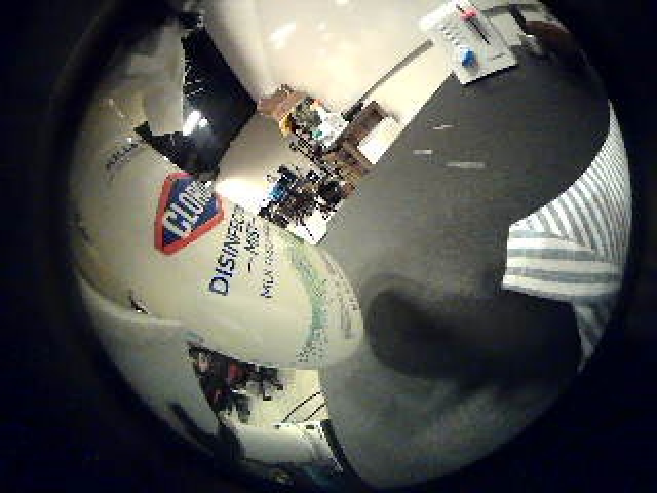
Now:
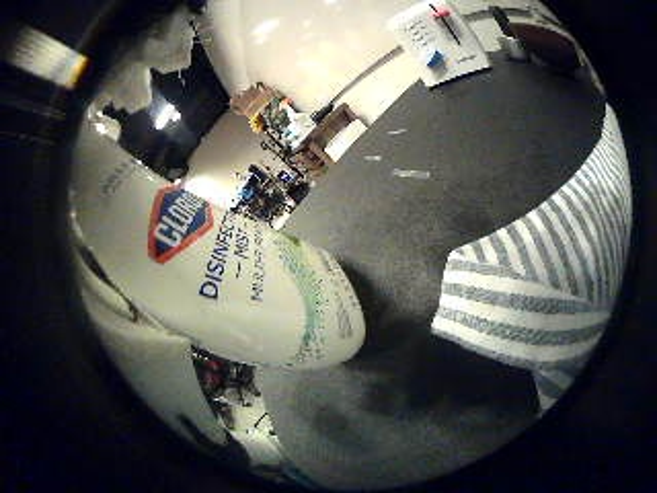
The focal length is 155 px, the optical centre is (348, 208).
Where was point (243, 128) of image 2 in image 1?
[272, 130]
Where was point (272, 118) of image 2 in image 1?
[302, 118]
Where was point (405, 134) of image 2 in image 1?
[450, 129]
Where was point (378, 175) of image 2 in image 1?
[433, 168]
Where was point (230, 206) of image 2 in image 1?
[261, 206]
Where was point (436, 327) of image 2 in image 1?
[506, 283]
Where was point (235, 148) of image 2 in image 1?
[265, 150]
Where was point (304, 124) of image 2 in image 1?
[336, 123]
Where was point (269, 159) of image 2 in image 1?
[298, 159]
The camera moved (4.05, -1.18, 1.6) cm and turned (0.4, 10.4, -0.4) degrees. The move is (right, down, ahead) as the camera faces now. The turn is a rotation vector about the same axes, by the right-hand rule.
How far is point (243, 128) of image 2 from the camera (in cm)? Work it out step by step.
In image 1: (272, 130)
Lens distortion: too large to triangulate
Depth ~ 450.4 cm
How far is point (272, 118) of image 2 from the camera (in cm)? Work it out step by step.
In image 1: (302, 118)
Lens distortion: too large to triangulate
Depth ~ 95.4 cm
